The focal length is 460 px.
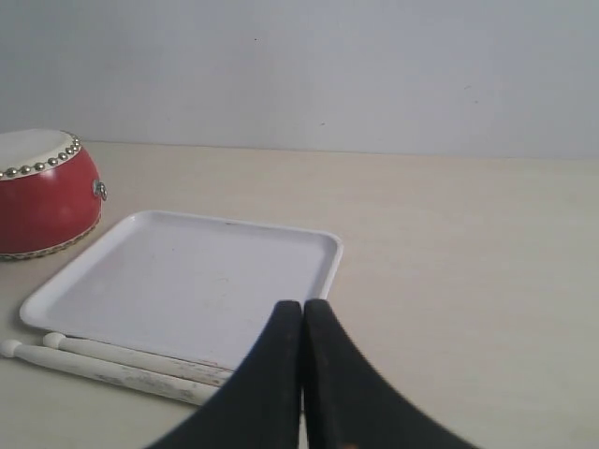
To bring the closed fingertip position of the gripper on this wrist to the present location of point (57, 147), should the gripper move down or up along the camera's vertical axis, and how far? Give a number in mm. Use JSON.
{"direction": "up", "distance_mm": 89}

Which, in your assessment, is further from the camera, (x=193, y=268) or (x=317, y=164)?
(x=317, y=164)

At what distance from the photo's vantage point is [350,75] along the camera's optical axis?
24.43 inches

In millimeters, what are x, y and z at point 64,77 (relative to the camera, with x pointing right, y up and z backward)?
(-354, 190, -703)

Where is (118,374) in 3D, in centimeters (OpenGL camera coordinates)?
(-13.5, -12.8, -34.7)

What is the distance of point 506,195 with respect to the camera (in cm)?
55.4

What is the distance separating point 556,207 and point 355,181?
0.762 ft

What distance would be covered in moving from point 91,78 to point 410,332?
1.937ft

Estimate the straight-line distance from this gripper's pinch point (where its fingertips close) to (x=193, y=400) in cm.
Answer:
24.3

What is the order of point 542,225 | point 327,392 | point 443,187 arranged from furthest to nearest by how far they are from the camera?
point 443,187 > point 542,225 > point 327,392

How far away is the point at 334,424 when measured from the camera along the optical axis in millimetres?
66

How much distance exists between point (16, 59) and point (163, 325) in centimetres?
54.5

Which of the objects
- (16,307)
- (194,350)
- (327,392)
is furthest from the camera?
(16,307)

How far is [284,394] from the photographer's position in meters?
0.075

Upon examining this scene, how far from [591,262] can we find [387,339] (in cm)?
22.6

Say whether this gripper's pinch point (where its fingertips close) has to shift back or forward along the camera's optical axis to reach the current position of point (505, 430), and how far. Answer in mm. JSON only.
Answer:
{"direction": "forward", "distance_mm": 181}

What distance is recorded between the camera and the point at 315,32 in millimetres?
597

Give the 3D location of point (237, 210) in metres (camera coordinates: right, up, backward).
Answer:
(-0.073, -0.009, -0.550)

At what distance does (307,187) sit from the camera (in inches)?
23.31

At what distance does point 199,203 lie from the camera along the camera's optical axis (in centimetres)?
56.7

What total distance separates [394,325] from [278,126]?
1.270ft

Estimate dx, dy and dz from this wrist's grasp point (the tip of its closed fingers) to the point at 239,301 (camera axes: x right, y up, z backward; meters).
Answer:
(-0.054, -0.054, -0.290)

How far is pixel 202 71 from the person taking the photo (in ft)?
2.155

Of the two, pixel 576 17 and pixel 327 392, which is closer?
pixel 327 392

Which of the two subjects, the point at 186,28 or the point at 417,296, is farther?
the point at 186,28

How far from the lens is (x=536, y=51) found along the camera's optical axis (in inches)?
22.07

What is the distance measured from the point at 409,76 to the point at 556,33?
0.562 ft
